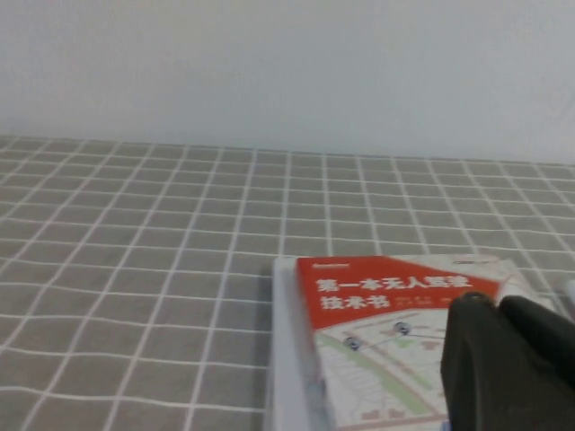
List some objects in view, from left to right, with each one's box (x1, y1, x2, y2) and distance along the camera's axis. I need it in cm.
- white object: [264, 256, 540, 431], 33.6 cm
- red and white book: [296, 255, 536, 431], 37.8 cm
- white object: [564, 280, 575, 305], 47.4 cm

